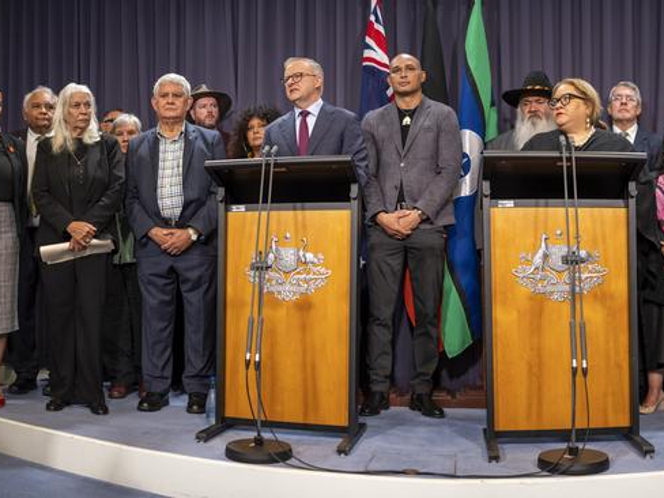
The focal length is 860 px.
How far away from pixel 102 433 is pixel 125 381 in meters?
1.05

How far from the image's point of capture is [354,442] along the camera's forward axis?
11.5 ft

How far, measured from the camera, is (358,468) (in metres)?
3.18

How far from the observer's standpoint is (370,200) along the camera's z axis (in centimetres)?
414

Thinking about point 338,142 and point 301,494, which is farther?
point 338,142

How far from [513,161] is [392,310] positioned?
43.3 inches

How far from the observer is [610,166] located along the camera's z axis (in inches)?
132

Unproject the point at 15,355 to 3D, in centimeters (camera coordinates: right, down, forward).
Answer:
(-180, 61, 498)

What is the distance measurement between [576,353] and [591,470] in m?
0.44

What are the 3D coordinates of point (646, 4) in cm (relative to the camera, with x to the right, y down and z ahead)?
(196, -152, 530)

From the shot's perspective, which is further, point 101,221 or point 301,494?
point 101,221

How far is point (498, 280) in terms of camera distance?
3.42m

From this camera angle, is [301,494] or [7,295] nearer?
[301,494]

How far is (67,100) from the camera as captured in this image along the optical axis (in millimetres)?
4415

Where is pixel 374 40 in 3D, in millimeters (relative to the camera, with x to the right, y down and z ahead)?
(257, -1252, 5154)

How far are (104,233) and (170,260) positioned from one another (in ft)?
1.43

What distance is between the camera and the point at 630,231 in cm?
341

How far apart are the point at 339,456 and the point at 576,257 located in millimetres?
1196

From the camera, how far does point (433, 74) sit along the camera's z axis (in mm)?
4990

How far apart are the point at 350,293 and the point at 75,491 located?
130 centimetres

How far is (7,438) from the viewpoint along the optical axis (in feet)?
13.1
